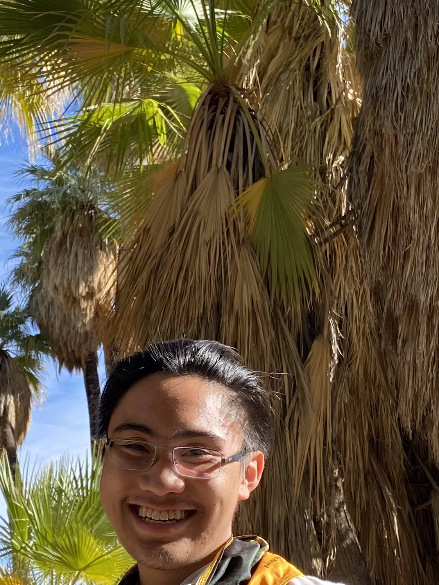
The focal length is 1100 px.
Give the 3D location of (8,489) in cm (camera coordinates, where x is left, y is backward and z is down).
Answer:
(157, -807, 147)

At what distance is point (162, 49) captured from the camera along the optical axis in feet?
24.0

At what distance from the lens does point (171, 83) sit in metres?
8.32

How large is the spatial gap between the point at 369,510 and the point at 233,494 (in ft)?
20.4

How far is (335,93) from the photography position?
872 cm

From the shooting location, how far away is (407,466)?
8.05 metres

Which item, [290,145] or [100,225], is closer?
[290,145]

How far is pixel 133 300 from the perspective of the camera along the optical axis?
7201mm

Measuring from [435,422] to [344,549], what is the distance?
1635 millimetres

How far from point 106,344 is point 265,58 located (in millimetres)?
2666

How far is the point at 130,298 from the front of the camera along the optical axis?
7244 millimetres

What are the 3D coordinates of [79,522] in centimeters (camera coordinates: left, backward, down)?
(101, -784, 166)

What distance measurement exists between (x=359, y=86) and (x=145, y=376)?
24.0 feet

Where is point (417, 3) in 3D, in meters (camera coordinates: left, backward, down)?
(-1.10, -6.27, -1.61)

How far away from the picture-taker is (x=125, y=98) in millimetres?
8132

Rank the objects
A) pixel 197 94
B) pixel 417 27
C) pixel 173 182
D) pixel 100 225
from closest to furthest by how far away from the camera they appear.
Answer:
pixel 417 27
pixel 173 182
pixel 197 94
pixel 100 225

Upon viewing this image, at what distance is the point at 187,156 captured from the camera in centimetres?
739

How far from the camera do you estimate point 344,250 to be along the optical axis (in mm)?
7922

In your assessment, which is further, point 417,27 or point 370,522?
point 370,522

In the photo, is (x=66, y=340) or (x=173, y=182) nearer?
(x=173, y=182)

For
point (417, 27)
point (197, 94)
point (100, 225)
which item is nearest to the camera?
point (417, 27)

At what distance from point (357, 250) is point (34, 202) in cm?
1537

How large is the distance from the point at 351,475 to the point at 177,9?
3365 mm
